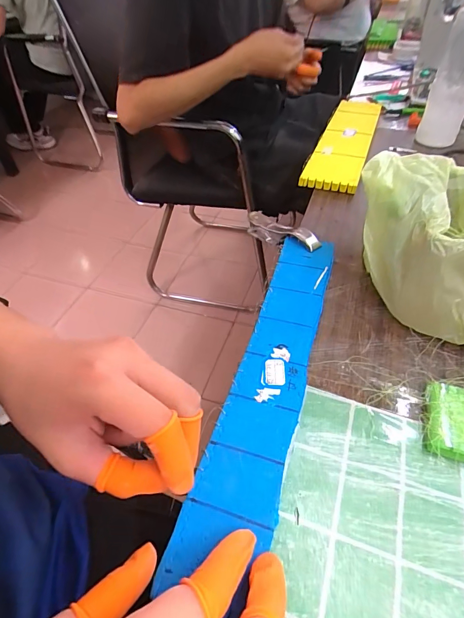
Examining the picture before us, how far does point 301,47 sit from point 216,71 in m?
0.205

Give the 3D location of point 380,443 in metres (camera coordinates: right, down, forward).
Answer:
(0.109, 0.098, 0.258)

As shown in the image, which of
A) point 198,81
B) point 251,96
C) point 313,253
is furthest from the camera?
point 251,96

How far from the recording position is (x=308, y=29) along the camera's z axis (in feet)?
5.079

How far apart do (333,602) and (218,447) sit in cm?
10.7

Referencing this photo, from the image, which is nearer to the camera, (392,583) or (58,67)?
(392,583)

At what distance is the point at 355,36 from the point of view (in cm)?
154.3

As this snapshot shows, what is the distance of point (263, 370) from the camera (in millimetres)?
289

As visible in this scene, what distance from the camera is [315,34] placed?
1.537 metres

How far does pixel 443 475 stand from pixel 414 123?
67.8 cm

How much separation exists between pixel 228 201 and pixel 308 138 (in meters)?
0.289

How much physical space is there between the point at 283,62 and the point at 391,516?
2.613ft

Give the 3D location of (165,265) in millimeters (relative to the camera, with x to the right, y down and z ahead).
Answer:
(-294, -194, 1556)

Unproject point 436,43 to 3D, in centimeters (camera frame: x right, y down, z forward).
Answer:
(45.9, -59.7, 78.9)

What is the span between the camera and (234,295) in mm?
1438

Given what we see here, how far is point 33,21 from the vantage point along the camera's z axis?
69.75 inches

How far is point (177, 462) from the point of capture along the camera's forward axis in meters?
0.201

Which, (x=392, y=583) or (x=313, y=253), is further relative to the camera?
(x=313, y=253)

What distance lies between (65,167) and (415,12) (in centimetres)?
198.3

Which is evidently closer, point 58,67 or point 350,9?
point 350,9

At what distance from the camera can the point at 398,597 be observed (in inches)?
7.85

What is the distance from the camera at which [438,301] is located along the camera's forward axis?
291mm

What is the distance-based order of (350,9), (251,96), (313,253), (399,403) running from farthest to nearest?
(350,9) → (251,96) → (313,253) → (399,403)
